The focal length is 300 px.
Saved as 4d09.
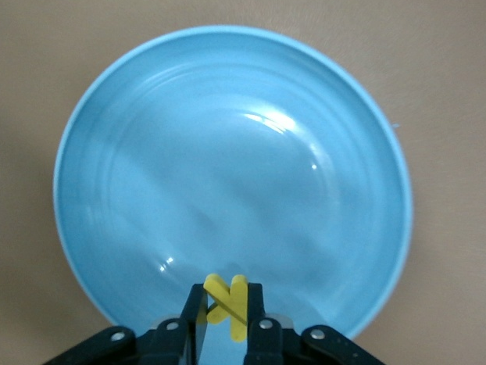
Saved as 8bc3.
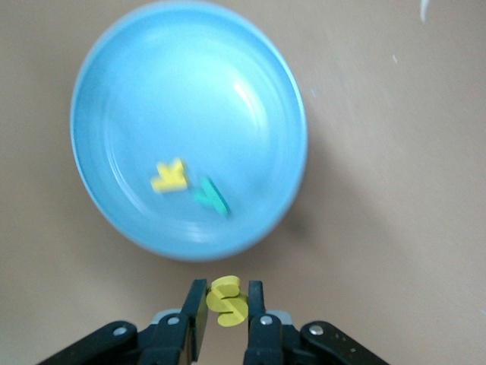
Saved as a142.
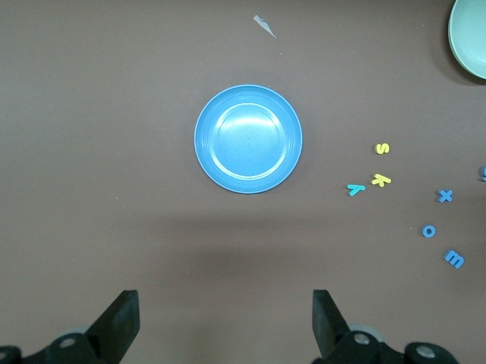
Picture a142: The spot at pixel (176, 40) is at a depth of 0.540 metres.
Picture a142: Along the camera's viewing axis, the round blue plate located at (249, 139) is 0.554 metres out.
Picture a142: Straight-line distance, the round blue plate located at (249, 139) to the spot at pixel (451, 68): 0.405 metres.
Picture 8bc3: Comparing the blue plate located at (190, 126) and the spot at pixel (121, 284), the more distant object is the spot at pixel (121, 284).
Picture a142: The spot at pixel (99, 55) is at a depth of 0.541 metres.
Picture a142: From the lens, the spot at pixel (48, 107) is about 0.550 metres away.
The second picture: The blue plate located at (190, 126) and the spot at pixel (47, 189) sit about 0.171 metres from each other.
